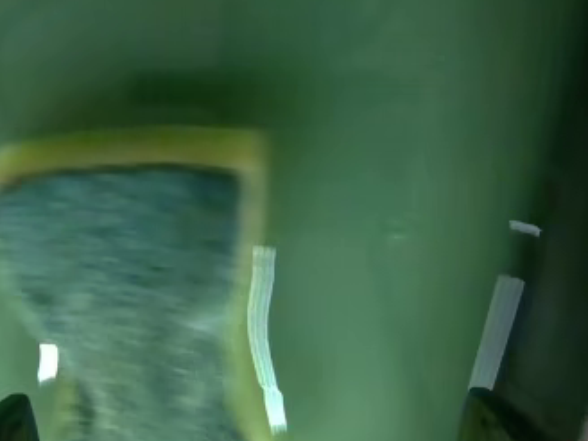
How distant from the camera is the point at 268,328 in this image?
14.8 centimetres

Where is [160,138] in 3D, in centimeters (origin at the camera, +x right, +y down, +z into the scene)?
(-3.0, -1.8, 12.8)

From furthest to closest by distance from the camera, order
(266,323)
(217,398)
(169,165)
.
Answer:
1. (266,323)
2. (217,398)
3. (169,165)

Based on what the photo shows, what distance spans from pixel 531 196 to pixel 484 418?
63 millimetres

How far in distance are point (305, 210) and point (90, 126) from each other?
0.171 feet

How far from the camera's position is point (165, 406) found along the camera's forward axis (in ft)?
0.41

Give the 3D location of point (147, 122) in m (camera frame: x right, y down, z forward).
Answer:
(-0.032, -0.022, 0.127)

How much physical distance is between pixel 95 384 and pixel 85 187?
47mm

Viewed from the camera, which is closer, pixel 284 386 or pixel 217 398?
pixel 217 398

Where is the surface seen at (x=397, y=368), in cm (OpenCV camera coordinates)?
(2.6, 3.8, 15.3)

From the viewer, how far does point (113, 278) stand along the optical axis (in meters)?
0.11

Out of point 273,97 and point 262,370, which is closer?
point 273,97

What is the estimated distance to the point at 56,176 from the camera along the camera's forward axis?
10.5 cm

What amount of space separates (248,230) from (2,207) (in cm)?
4.7

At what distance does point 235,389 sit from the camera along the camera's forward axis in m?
0.13

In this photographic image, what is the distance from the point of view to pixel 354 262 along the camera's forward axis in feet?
0.46

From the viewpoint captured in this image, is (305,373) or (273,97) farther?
(305,373)

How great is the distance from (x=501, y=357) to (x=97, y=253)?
0.10 m

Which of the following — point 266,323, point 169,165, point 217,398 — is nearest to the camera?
point 169,165

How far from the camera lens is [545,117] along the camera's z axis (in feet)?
0.42

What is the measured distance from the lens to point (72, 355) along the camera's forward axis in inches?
4.82

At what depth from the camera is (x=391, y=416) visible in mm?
159
